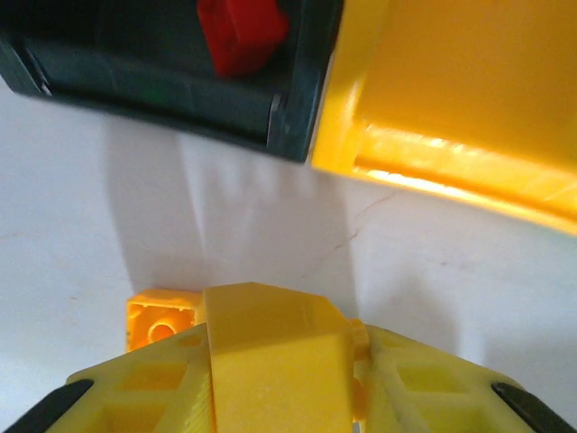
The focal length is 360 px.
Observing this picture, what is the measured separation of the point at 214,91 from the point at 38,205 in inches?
4.62

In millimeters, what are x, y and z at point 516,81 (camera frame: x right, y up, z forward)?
(98, 58, 150)

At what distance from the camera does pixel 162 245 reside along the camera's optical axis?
17.2cm

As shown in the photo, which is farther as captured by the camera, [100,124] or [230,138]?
[100,124]

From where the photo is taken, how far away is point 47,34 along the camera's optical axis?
13.5 centimetres

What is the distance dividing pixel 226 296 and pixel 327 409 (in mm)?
41

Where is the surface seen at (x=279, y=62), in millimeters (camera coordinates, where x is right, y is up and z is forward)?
(-3, 68, 156)

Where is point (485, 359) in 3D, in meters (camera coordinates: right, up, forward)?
(0.095, -0.068, 0.168)

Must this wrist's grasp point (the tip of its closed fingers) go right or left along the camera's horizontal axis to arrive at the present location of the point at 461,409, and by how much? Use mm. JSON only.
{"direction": "right", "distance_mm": 28}

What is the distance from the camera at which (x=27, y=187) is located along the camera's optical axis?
6.83 inches

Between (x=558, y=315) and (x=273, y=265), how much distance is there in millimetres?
136

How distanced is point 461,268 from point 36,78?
0.19 m

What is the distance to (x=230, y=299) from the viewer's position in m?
0.10

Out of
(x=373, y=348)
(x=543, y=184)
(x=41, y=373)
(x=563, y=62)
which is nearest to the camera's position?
(x=373, y=348)

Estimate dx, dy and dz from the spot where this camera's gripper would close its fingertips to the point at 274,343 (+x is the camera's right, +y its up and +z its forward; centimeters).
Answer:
(-0.4, 0.8, -2.3)

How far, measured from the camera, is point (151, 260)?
0.17 m

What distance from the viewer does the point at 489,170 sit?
4.73 inches

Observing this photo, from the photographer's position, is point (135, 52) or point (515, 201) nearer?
point (515, 201)

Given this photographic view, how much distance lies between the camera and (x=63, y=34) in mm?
143

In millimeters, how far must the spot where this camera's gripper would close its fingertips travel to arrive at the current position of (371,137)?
69

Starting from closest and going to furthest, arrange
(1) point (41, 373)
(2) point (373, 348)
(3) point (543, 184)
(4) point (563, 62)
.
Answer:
(2) point (373, 348)
(3) point (543, 184)
(4) point (563, 62)
(1) point (41, 373)

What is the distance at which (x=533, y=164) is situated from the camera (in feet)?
0.38

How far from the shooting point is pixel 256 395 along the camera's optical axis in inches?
2.80

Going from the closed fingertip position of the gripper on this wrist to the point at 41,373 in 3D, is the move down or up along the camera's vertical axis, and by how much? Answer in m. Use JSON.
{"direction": "down", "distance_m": 0.048}

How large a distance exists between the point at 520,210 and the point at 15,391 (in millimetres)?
252

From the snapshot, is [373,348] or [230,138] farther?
[230,138]

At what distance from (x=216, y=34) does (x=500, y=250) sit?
15.7cm
